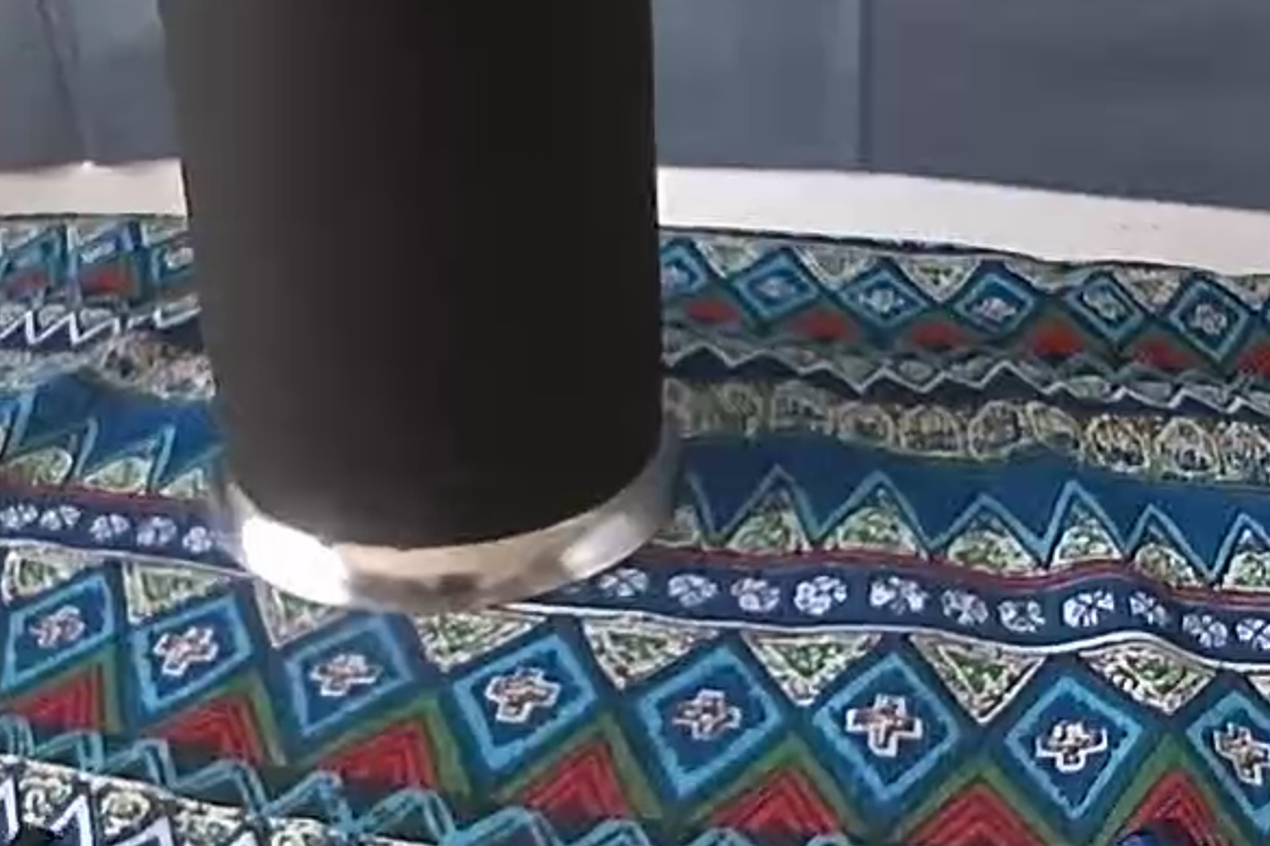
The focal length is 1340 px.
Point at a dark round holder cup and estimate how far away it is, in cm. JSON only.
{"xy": [409, 46], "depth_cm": 24.1}
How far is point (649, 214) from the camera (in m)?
0.29
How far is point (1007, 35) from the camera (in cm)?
46.4
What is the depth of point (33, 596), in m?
0.30
